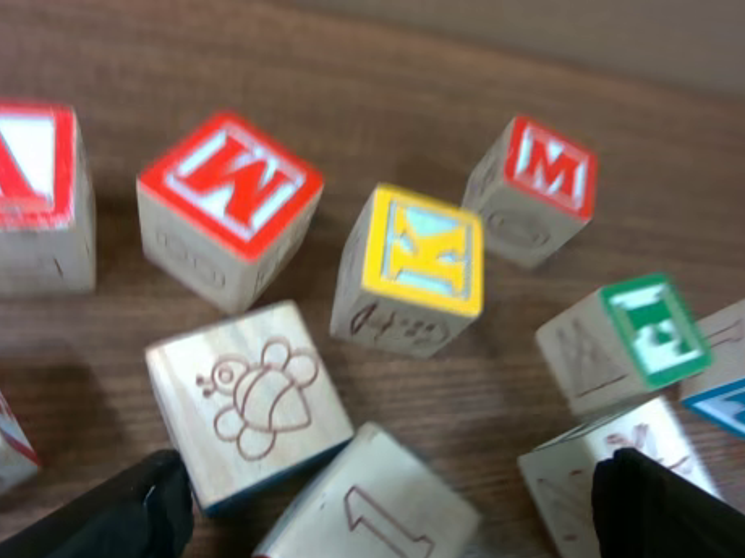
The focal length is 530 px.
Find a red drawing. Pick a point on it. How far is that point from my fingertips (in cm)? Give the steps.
Where the fingertips would meet: at (396, 478), depth ≈ 9.5 cm
Red drawing: at (264, 411), depth ≈ 10.2 cm
Ahead = object depth − fingertip depth = 10.2 − 9.5 = 0.7 cm
Right of the fingertips ≈ -2.6 cm
Down from the fingertips ≈ -1.1 cm
Distance = √(ahead² + right² + down²) = √(0.7² + (-2.6)² + (-1.1)²) = 2.9 cm
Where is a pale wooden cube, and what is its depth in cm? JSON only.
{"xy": [376, 524], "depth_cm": 10.0}
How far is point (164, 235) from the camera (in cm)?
12.2
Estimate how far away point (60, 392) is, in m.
0.116
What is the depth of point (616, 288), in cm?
14.6
